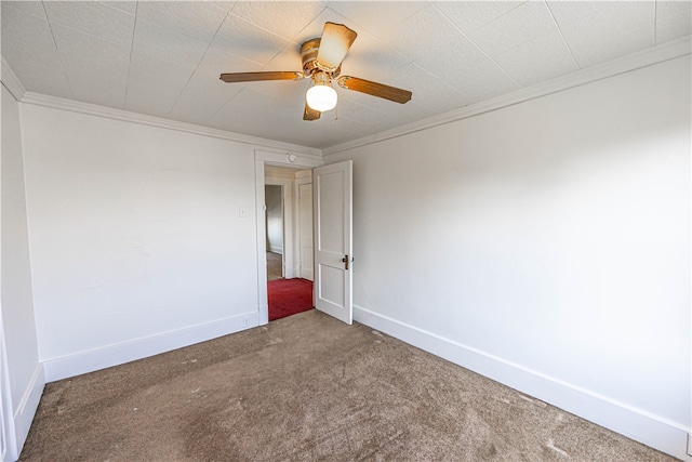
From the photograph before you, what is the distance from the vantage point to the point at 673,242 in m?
1.58

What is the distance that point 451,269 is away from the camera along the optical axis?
261 cm

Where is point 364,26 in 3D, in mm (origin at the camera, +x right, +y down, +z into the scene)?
(93, -1001, 1354)

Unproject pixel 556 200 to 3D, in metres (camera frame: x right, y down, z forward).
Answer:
(1.50, -0.22, 1.97)

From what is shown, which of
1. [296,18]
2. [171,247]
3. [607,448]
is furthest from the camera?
[171,247]

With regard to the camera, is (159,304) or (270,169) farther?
(270,169)

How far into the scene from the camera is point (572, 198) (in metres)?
1.90

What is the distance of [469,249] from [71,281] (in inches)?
135

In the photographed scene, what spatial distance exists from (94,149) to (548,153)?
144 inches

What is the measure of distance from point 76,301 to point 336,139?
9.78 ft

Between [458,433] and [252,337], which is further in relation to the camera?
[252,337]

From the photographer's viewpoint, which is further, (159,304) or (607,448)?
(159,304)

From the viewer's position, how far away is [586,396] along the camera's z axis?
1.88 meters

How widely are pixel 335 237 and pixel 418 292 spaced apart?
1258 mm

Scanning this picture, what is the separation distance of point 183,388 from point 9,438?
0.89 meters

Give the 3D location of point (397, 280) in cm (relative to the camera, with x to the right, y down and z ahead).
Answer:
(57, 56, 309)

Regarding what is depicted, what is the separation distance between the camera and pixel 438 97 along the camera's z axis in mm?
2209

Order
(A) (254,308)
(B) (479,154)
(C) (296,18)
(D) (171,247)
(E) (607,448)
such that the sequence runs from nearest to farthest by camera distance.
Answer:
(C) (296,18), (E) (607,448), (B) (479,154), (D) (171,247), (A) (254,308)

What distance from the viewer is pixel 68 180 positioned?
2.28 meters

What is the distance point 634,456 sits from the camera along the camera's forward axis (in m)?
1.60

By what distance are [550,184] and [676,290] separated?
2.93 feet

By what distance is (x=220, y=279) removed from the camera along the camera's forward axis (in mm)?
3131

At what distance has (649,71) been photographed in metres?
1.62
